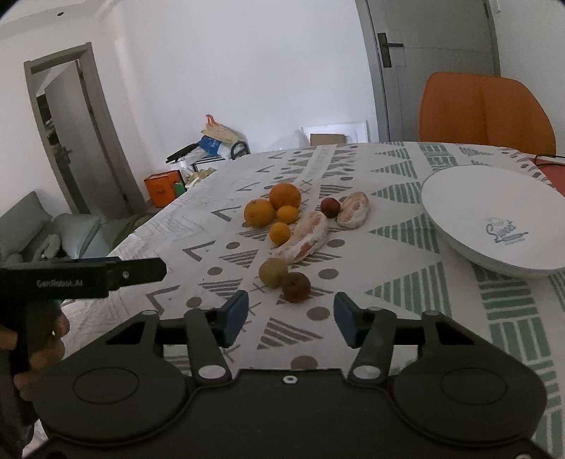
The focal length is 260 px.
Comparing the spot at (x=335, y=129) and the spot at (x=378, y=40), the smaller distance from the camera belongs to the spot at (x=378, y=40).
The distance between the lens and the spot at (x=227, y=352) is 18.8 centimeters.
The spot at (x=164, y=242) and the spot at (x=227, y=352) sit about 23.8 centimeters from each other.
